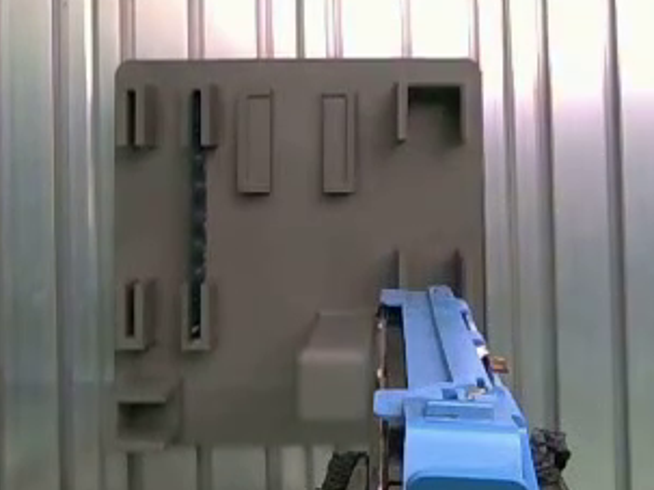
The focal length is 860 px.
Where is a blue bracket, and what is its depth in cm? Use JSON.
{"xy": [469, 467], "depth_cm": 13.0}
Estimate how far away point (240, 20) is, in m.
0.49
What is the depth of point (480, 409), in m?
0.15
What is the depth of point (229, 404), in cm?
47.7
